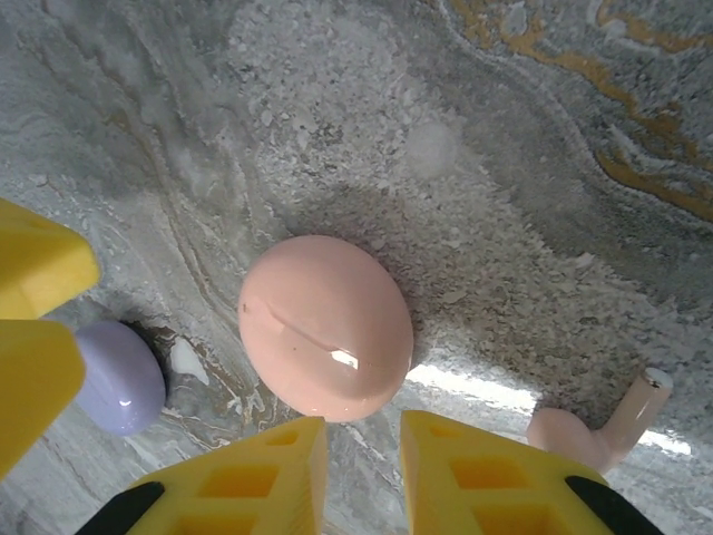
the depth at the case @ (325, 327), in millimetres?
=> Roughly 100 millimetres.
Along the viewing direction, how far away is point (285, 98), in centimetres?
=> Roughly 11.2 centimetres.
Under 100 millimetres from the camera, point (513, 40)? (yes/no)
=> Yes.
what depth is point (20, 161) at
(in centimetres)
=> Roughly 19.2 centimetres.
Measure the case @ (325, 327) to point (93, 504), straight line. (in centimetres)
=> Roughly 26.7 centimetres.
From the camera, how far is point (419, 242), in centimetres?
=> Roughly 10.5 centimetres.
